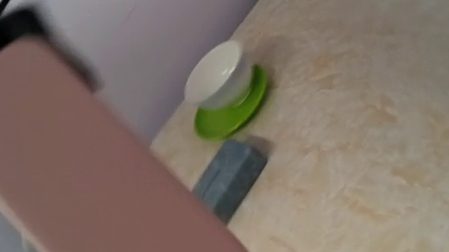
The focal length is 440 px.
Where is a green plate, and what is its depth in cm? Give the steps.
Position in the image: (219, 123)
Opposite edges: (197, 135), (267, 81)
Size in pixels = √((267 − 197)² + (135 − 81)²) = 88 px
Actual size ≈ 14.3 cm
Depth = focal length × actual size ÷ size in pixels = 440 × 14.3 ÷ 88 = 71.5 cm
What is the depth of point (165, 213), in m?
0.197
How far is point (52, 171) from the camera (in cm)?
18.3
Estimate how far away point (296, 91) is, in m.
0.628
